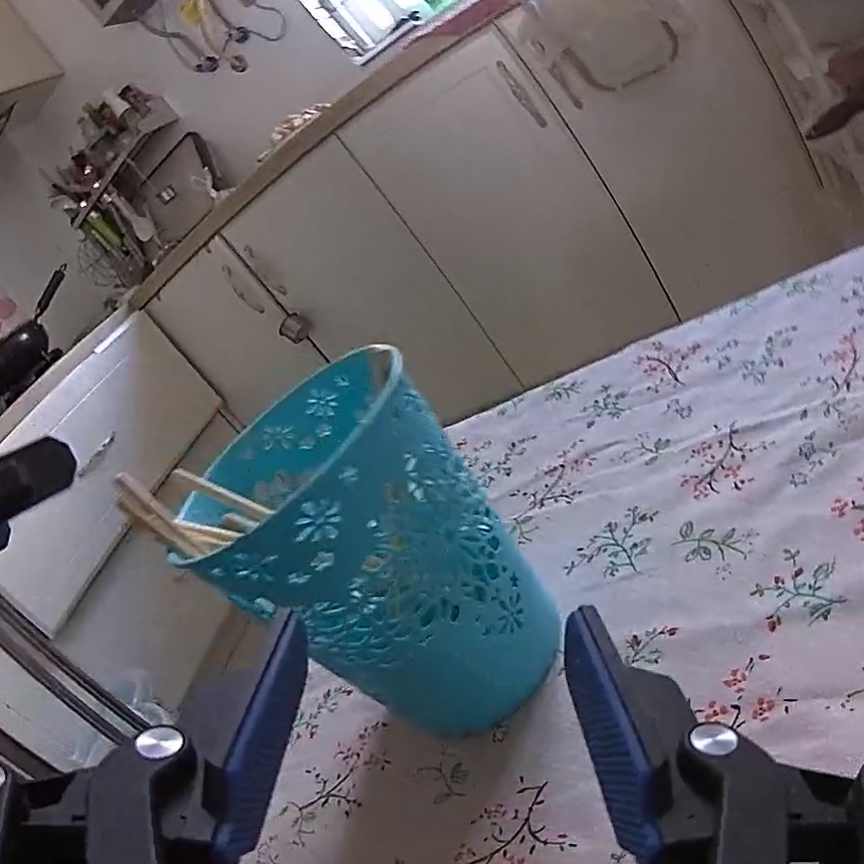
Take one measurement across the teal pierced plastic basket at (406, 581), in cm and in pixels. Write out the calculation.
Real size ≈ 18.7 cm
Edges: (261, 417), (456, 732)
Size in pixels = sqrt((456 - 261)^2 + (732 - 417)^2) = 370 px
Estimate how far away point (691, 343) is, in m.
0.400
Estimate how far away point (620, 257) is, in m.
1.062
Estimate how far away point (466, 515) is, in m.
0.246
